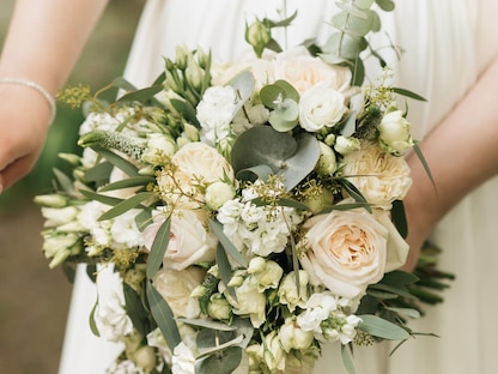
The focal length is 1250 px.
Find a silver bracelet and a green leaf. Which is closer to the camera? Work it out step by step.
Silver bracelet: at (26, 85), depth ≈ 112.8 cm
Green leaf: at (275, 154), depth ≈ 91.8 cm
Compare the depths: 91.8 < 112.8
Closer: green leaf
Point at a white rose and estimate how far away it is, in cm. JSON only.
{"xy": [351, 249], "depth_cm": 90.4}
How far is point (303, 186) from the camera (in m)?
0.913
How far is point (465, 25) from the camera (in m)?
1.037
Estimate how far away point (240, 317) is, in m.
0.936
